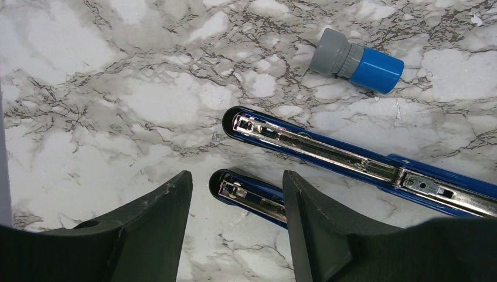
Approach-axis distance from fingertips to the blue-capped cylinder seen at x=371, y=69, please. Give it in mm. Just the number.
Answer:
79
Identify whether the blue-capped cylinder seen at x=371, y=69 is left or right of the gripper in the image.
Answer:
right
